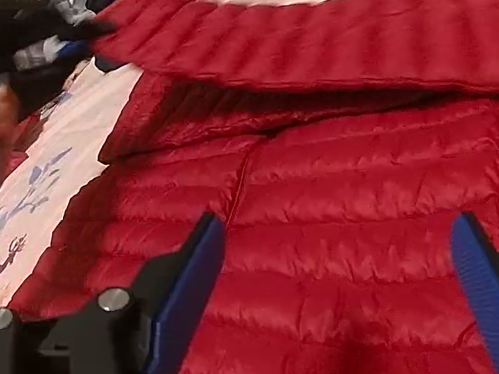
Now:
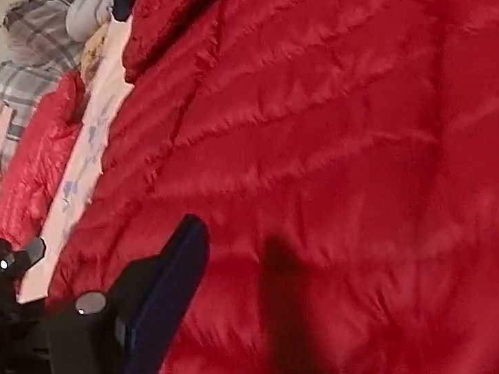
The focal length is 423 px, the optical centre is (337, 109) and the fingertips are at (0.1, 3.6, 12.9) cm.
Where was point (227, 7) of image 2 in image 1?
[263, 141]
